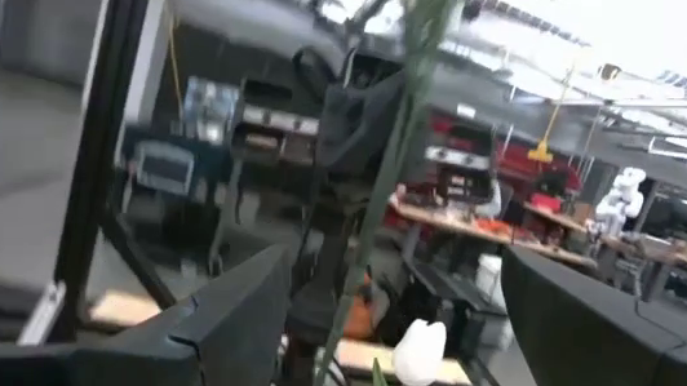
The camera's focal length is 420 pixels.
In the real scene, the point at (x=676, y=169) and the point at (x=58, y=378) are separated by 608 centimetres, point to point.
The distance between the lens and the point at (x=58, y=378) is 4 centimetres.
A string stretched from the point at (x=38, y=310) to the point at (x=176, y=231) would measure 232 centimetres.
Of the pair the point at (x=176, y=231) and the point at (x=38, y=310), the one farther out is the point at (x=176, y=231).
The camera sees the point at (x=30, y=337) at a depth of 56 centimetres.
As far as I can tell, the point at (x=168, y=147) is 250 centimetres from the camera.
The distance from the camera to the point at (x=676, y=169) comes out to 469 centimetres.
